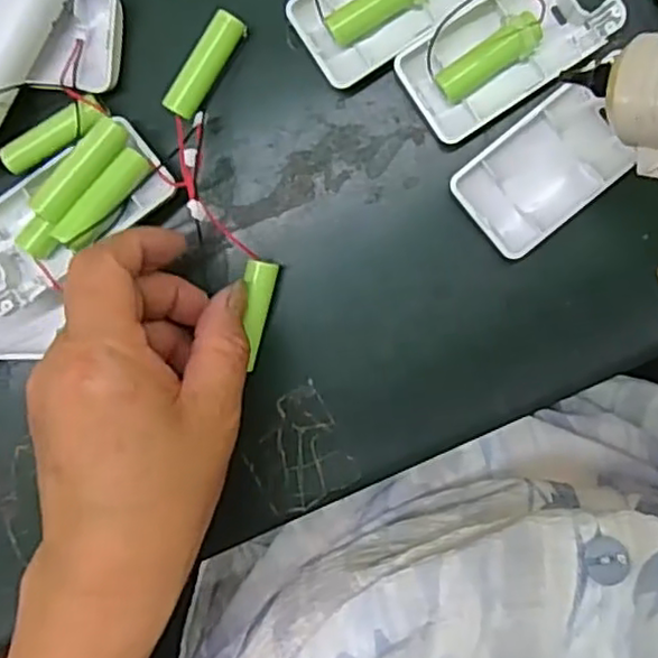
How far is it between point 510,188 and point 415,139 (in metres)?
0.048

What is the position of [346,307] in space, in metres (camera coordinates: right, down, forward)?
(0.009, -0.010, 0.327)

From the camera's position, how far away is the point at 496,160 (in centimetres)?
30.5

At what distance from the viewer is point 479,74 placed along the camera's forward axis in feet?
0.960

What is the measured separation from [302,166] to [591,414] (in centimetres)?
18.5

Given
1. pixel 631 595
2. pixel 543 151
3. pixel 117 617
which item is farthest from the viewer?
pixel 543 151

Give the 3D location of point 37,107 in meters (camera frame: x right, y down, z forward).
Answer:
(-0.130, -0.100, 0.325)

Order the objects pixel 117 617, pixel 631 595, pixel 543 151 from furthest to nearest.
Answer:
pixel 543 151, pixel 117 617, pixel 631 595

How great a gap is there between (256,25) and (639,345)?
0.730 feet

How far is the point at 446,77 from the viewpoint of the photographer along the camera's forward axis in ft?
0.968

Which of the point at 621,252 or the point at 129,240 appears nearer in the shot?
the point at 129,240

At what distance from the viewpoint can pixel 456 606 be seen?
0.207m

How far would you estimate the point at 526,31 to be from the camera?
0.284 m

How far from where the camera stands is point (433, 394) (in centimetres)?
32.5

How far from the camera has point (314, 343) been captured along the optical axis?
330 mm

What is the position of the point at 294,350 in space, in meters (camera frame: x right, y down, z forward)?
(-0.015, 0.009, 0.332)

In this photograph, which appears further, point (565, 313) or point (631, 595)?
point (565, 313)

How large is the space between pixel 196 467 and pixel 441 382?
113 millimetres

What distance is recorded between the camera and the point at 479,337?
0.321 metres

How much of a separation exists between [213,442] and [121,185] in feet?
0.380

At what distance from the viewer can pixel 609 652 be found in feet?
0.676

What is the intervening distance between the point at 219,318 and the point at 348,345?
6.3 cm

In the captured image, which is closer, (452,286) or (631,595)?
(631,595)
